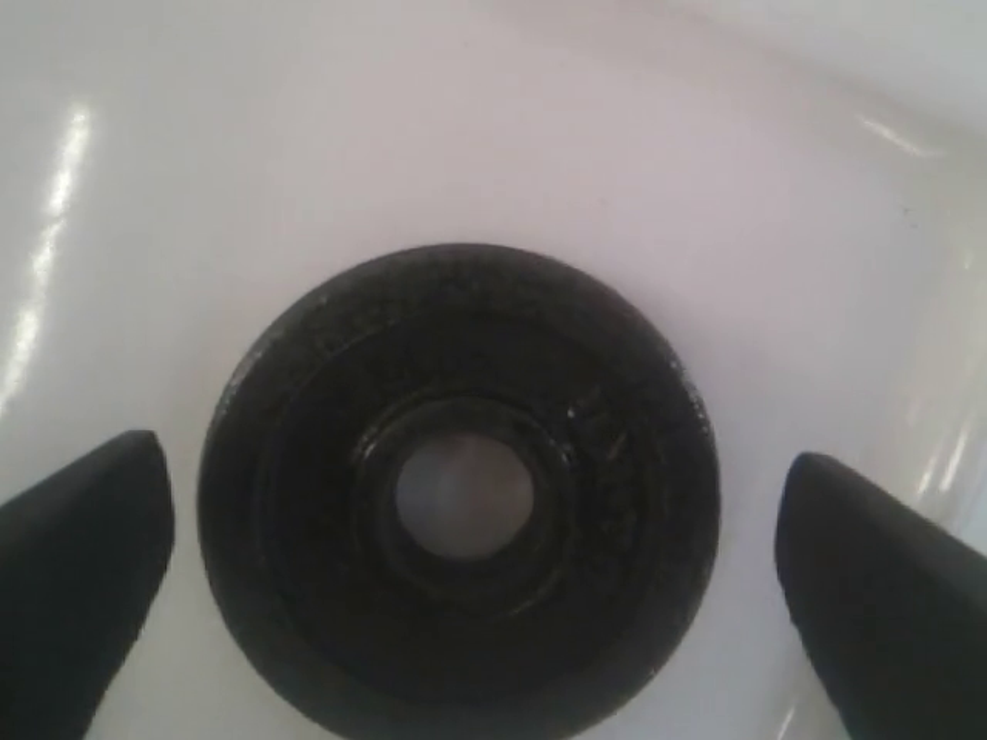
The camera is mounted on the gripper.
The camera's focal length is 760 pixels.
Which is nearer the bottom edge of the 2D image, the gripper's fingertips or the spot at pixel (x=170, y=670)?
The spot at pixel (x=170, y=670)
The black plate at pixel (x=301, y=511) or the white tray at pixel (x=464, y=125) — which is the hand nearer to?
The black plate
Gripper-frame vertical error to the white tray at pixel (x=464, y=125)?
5.8 cm up
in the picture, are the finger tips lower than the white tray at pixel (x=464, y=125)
Yes
